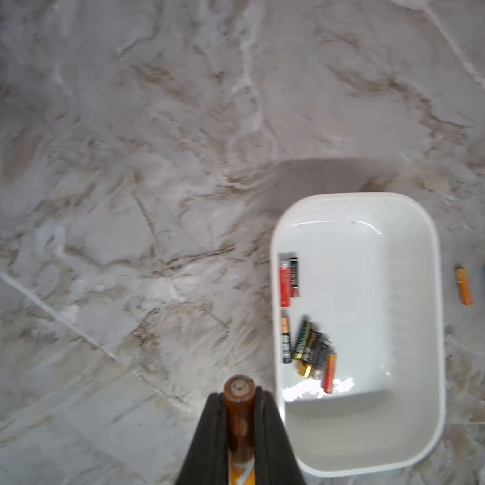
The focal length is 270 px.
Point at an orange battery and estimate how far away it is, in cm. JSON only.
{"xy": [463, 286], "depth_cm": 34.1}
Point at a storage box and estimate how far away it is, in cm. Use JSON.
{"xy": [416, 336], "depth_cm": 29.9}
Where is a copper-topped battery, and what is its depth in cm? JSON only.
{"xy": [240, 423], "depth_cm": 9.1}
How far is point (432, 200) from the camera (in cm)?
34.2
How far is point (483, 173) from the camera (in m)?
0.350
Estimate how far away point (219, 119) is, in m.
0.313
